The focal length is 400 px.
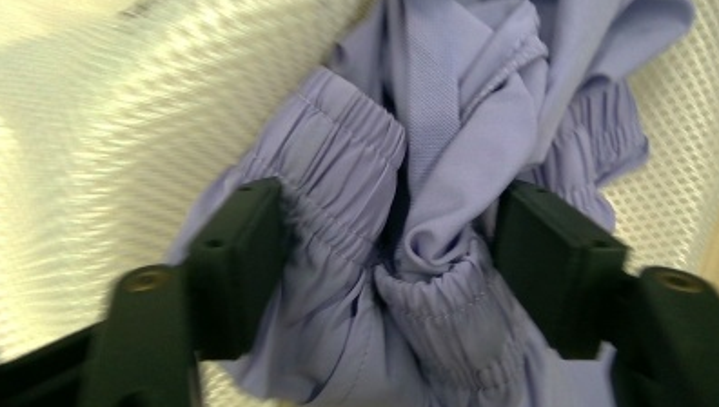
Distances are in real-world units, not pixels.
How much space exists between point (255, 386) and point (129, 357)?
51 millimetres

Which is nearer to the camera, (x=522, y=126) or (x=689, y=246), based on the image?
(x=522, y=126)

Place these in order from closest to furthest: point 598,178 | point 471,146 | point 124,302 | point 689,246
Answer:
point 124,302 < point 471,146 < point 598,178 < point 689,246

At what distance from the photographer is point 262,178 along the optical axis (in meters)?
0.096

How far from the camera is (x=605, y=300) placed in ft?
0.235

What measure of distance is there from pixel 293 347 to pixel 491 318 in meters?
0.049

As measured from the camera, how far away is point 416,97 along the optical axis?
0.299 ft

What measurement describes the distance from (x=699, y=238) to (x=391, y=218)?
0.148 metres

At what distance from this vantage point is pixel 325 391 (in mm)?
98

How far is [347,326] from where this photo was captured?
9.7 cm

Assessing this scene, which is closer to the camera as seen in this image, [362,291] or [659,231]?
[362,291]

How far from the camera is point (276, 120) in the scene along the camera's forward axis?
0.319 feet

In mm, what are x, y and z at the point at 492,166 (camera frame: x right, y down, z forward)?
(30, -8, 88)

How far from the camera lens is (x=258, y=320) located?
3.15 inches

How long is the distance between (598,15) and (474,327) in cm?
8.2

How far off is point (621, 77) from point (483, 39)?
48 mm

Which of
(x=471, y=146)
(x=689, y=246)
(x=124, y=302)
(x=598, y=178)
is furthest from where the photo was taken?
(x=689, y=246)

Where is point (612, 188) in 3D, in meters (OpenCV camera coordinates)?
(0.105, -0.006, 0.162)

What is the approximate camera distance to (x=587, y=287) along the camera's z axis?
0.071 meters

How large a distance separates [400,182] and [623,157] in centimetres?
7.7

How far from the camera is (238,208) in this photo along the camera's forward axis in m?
0.082

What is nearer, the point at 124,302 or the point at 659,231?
the point at 124,302

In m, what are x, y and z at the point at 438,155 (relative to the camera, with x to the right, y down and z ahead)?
(0.018, -0.011, 0.091)
